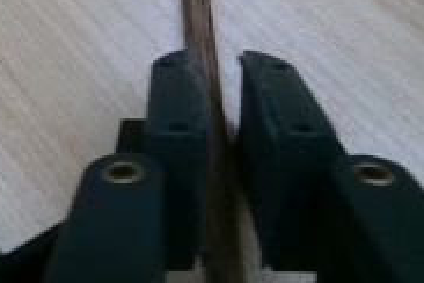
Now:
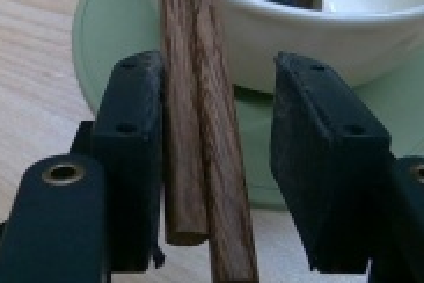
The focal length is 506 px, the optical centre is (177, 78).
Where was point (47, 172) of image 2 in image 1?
on the gripper
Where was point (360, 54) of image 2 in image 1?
out of view
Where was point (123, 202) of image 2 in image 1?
on the gripper
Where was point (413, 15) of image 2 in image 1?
out of view
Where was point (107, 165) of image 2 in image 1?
on the gripper
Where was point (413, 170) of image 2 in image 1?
on the gripper
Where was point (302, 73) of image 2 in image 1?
on the gripper
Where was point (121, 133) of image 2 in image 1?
on the gripper
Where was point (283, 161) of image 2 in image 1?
on the gripper
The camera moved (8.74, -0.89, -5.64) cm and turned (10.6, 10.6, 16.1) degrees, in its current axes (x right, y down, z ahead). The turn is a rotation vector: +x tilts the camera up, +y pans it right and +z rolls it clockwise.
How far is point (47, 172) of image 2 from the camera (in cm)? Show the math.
Same point in image 1: it moves with the camera, so can't triangulate
Estimated depth ≈ 7.1 cm
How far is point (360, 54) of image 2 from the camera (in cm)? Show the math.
Same point in image 1: out of view, so can't triangulate
Estimated depth ≈ 13.5 cm
